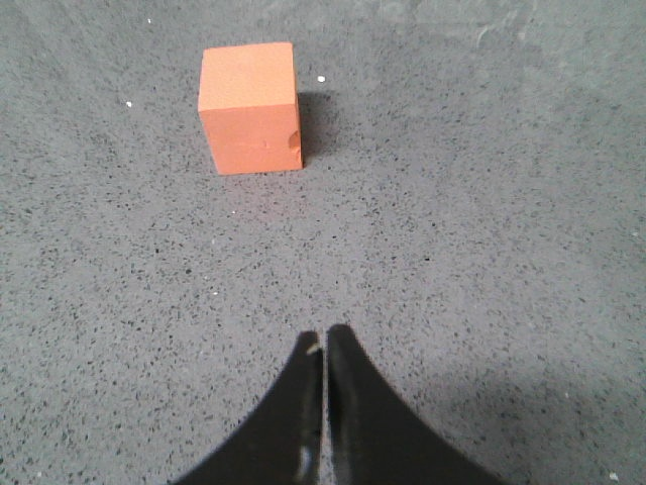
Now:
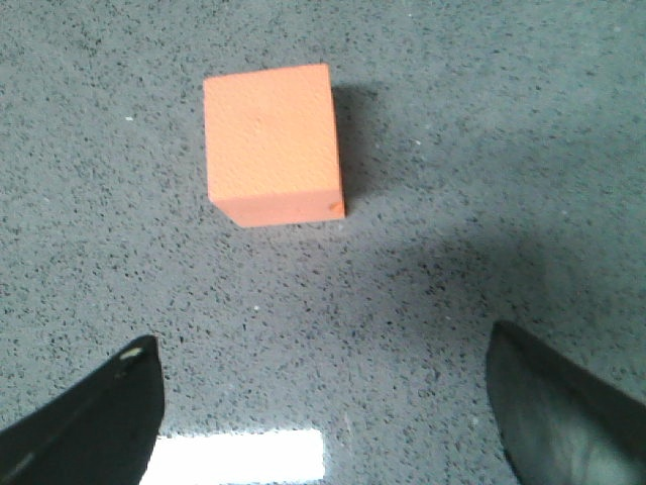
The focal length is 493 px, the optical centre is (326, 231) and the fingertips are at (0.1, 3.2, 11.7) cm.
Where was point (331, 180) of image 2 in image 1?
[288, 98]
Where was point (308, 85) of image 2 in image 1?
[277, 51]
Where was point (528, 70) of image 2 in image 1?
[439, 85]
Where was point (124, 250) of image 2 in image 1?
[120, 189]
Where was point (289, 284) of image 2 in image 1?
[253, 211]
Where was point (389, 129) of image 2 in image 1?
[338, 117]
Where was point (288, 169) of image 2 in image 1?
[257, 94]
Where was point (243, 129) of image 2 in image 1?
[228, 73]
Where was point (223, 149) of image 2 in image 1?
[212, 83]
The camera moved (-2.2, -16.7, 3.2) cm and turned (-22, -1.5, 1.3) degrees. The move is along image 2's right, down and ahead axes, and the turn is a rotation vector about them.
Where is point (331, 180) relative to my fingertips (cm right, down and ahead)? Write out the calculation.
Same point in image 1: (288, 98)
Lens distortion: small
Corrected for the turn = (288, 98) rotated by (22, 1.5, -1.3) degrees = (288, -140)
Shift in y = -140 − 180 = -320 px
Pixels from centre = -140 − 231 = -371 px
Depth = (focal length × move down − pixels from centre × move ahead) ÷ shift = (493 × (-16.7) − (-371) × 3.2) ÷ (-320) = (-8233.1 − (-1187.2)) ÷ (-320) = -7045.9 ÷ (-320) = 22.0 cm
Right of the camera = (x − centre x) × depth ÷ focal length = (331 − 326) × 22.0 ÷ 493 = 0.2 cm
Down from the camera = (y − centre y) × depth ÷ focal length = (180 − 231) × 22.0 ÷ 493 = -2.3 cm
Offset = (right, down, depth) − fingertips = (0.2, -2.3, 22.0) − (0.1, 3.2, 11.7) = (0.1, -5.5, 10.3) cm
Would closing now pinch that exact spot? no
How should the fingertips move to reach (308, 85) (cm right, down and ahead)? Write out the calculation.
Same point in image 1: (277, 51)
Lens distortion: small
Corrected for the turn = (277, 51) rotated by (22, 1.5, -1.3) degrees = (271, -211)
Shift in y = -211 − 85 = -296 px
Pixels from centre = -211 − 231 = -442 px
Depth = (focal length × move down − pixels from centre × move ahead) ÷ shift = (493 × (-16.7) − (-442) × 3.2) ÷ (-296) = (-8233.1 − (-1414.4)) ÷ (-296) = -6818.7 ÷ (-296) = 23.0 cm
Right of the camera = (x − centre x) × depth ÷ focal length = (308 − 326) × 23.0 ÷ 493 = -0.8 cm
Down from the camera = (y − centre y) × depth ÷ focal length = (85 − 231) × 23.0 ÷ 493 = -6.8 cm
Offset = (right, down, depth) − fingertips = (-0.8, -6.8, 23.0) − (0.1, 3.2, 11.7) = (-0.9, -10.0, 11.3) cm
Would closing now pinch that exact spot? no
